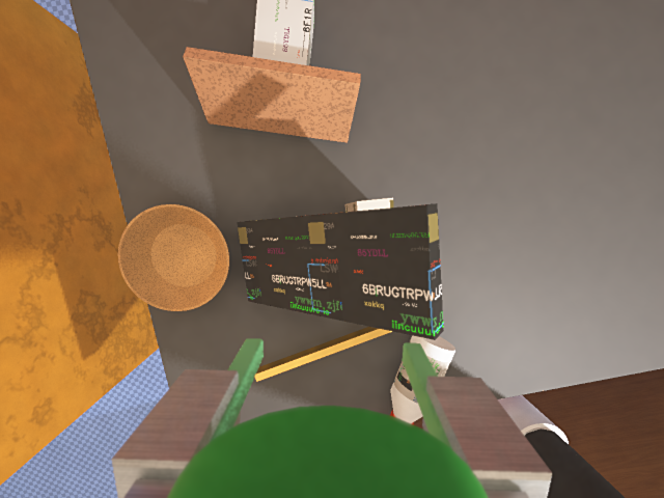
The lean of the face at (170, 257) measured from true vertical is 90°.
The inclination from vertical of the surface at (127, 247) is 40°.
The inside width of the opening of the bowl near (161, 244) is 119 millimetres.
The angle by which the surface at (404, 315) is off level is 42°.
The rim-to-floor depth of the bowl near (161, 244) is 25 millimetres.
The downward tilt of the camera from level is 82°.
